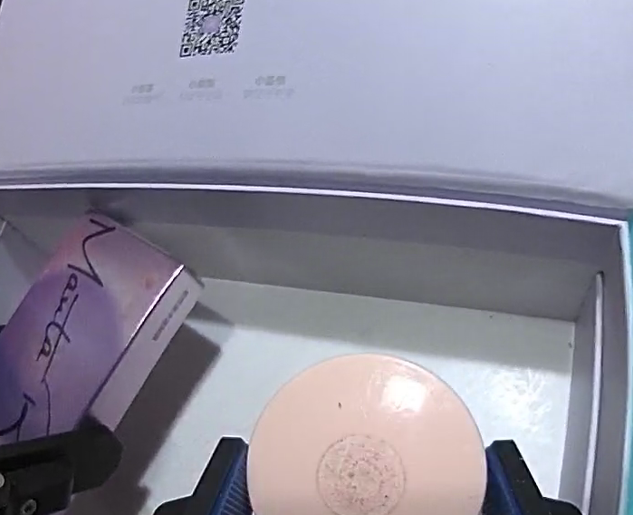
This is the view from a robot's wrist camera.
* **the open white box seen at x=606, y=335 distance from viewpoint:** 11.6 centimeters
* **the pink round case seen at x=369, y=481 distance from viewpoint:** 10.0 centimeters
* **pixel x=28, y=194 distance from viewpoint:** 17.7 centimeters
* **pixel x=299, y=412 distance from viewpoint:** 10.8 centimeters
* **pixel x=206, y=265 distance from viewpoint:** 19.0 centimeters
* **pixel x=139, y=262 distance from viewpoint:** 15.6 centimeters
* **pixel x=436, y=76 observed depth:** 12.4 centimeters
